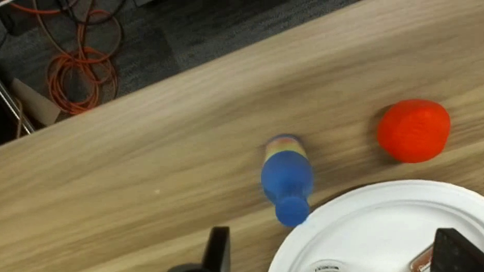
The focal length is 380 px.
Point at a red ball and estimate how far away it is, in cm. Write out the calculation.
Pixel: (414, 124)
Edge pixels: (413, 99), (413, 162)
Size in the image = 162 − 99 = 63 px
Real size ≈ 4.2 cm
Distance = focal length × real size ÷ size in the image = 380 × 4.2 ÷ 63 = 25.3 cm
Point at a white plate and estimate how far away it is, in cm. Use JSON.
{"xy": [370, 229], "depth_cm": 30.9}
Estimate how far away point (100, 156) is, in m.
0.295
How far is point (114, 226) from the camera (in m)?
0.316
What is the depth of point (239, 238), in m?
0.318
